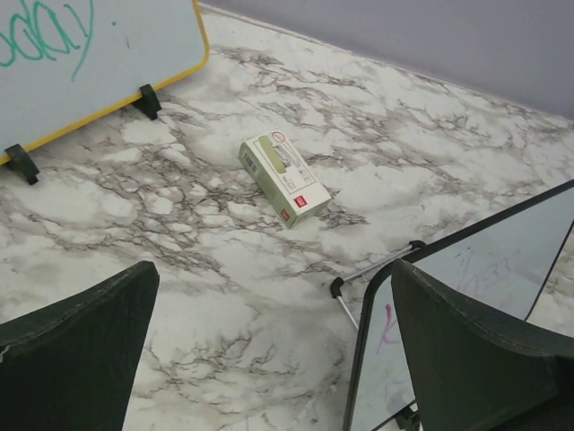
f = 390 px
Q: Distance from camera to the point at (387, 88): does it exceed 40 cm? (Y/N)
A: Y
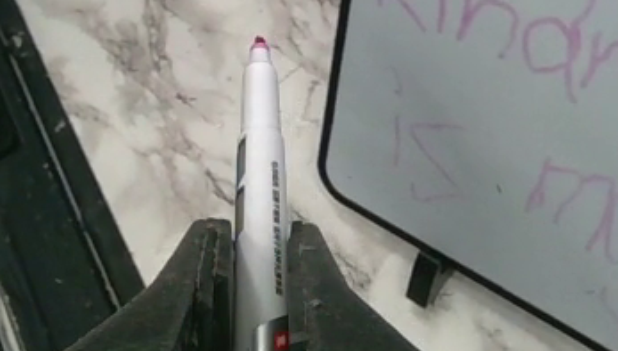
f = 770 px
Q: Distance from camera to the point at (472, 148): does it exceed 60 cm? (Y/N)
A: N
